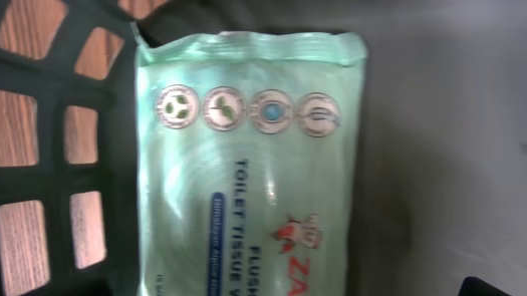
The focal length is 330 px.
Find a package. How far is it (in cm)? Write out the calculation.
Pixel: (250, 94)
Endpoints: (139, 194), (351, 200)
Apparent size = √((351 - 139)² + (200 - 194)²) = 212 px
True size ≈ 7.2 cm
Depth = focal length × true size / apparent size = 330 × 7.2 / 212 = 11.2 cm
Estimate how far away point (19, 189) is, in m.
0.088
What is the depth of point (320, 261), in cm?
10.8
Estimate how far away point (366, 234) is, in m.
0.123
